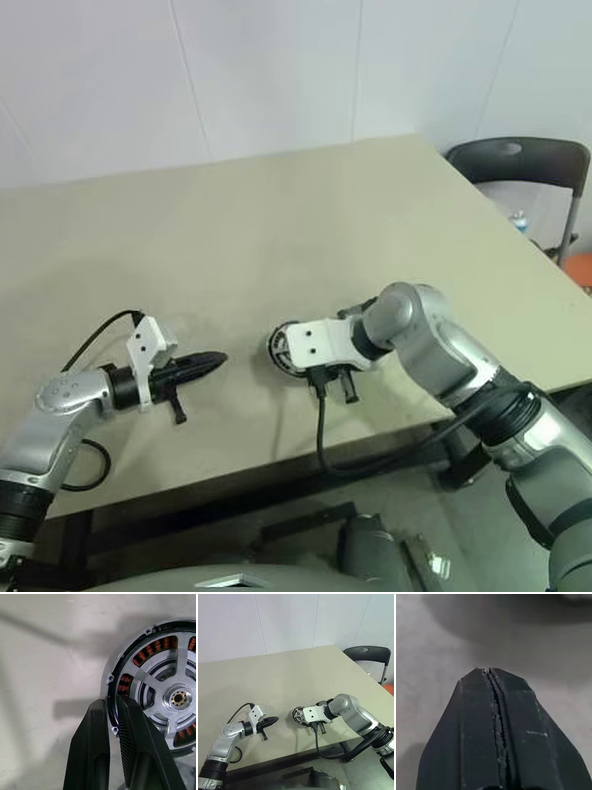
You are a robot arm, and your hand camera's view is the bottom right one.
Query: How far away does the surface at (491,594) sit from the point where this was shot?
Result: Roughly 6.9 in.
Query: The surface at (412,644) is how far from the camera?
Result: 6.0 in from the camera.
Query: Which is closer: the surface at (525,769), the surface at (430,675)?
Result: The surface at (525,769) is closer to the camera.
